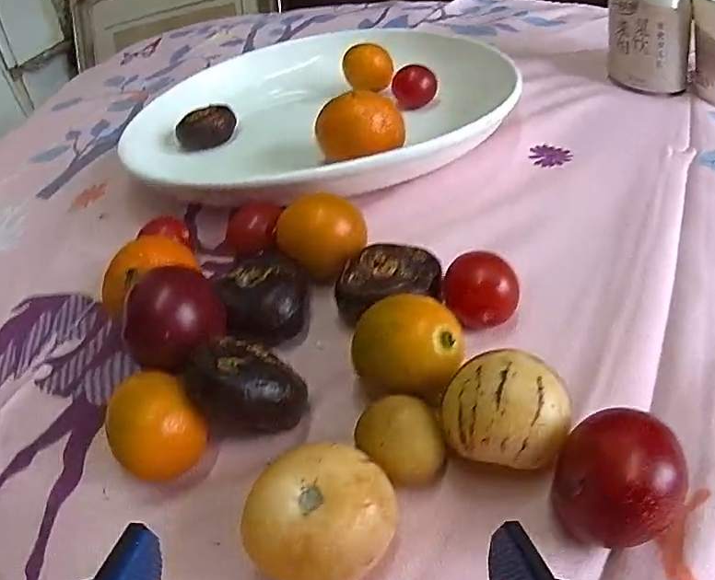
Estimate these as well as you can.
Input: Tell me how far into the scene pixel column 416, row 69 sits, measured from the camera. Answer in millimetres. Number only.
Output: 356
Input: camera to pixel column 485, row 379 distance pls
Answer in millimetres. Number only.
Output: 157
Input: For this image, determine the depth of pixel column 304, row 77. Answer in millimetres. Number only.
Output: 431
Input: Depth estimate for pixel column 154, row 5, please. Answer in millimetres. Number only.
Output: 1252
Input: Which is at a greater distance from the camera, pixel column 92, row 506 or pixel column 294, row 270?
Output: pixel column 294, row 270
Input: Depth of pixel column 16, row 394 from the viewer? Answer in millimetres. Number only.
Output: 231
Input: I'd like to know the distance between pixel column 294, row 270 and pixel column 416, row 69. Answer in millimetres. Number only.
Output: 196
